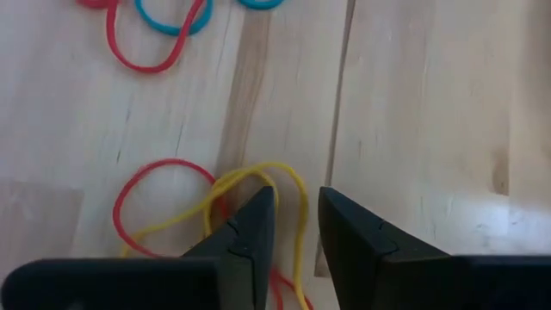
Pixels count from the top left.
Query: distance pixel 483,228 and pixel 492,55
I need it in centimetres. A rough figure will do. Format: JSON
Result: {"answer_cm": 8}
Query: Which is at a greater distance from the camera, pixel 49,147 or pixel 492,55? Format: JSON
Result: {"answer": "pixel 492,55"}
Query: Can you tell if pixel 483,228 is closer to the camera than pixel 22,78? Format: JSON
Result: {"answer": false}
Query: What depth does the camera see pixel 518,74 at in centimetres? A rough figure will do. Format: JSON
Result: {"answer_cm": 14}
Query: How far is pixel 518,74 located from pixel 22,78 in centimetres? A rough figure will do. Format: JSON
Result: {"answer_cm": 22}
